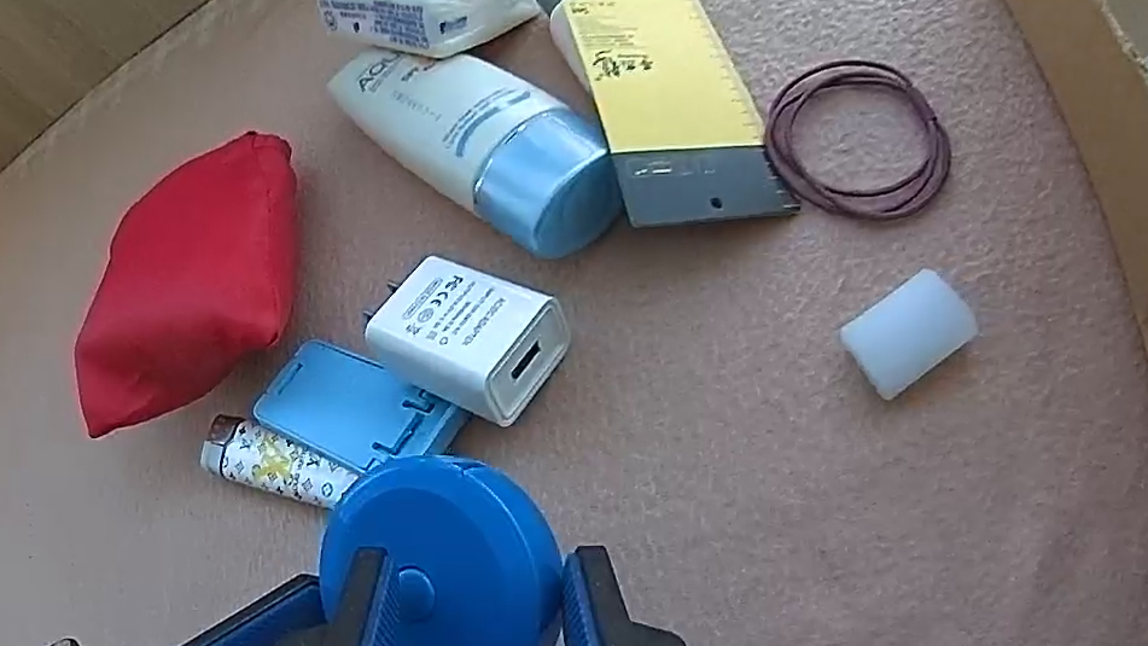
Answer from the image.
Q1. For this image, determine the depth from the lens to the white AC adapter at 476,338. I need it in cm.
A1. The depth of the white AC adapter at 476,338 is 19.2 centimeters.

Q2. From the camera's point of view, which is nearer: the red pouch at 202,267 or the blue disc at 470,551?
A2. In the comparison between the red pouch at 202,267 and the blue disc at 470,551, the closer to the camera is the blue disc.

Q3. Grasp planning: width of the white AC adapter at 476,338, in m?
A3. A gripper closing on the white AC adapter at 476,338 needs an opening of about 0.035 meters.

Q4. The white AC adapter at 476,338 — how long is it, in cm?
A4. The maximum extent of the white AC adapter at 476,338 is roughly 5.0 centimeters.

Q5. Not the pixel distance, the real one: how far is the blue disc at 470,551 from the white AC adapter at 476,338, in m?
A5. From the blue disc at 470,551 to the white AC adapter at 476,338 it is 0.079 meters.

